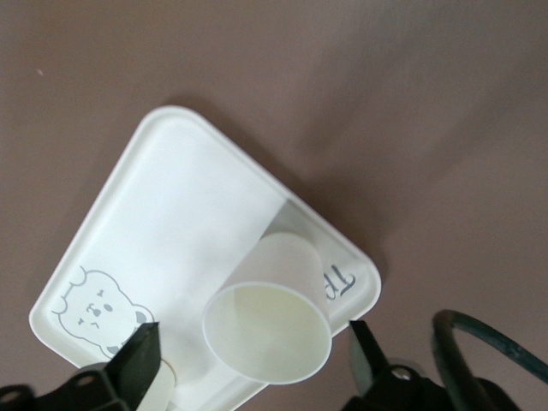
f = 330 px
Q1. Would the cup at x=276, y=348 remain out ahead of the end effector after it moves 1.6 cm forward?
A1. Yes

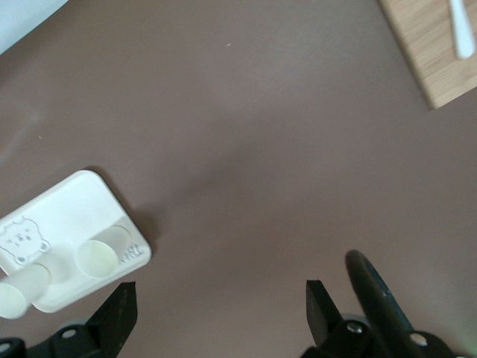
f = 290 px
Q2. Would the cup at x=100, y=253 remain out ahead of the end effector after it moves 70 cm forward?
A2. No

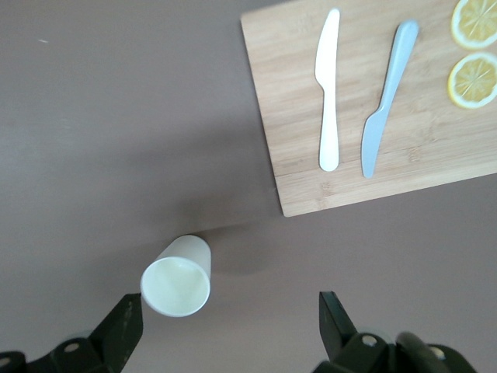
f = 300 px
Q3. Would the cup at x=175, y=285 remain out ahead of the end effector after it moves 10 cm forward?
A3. Yes

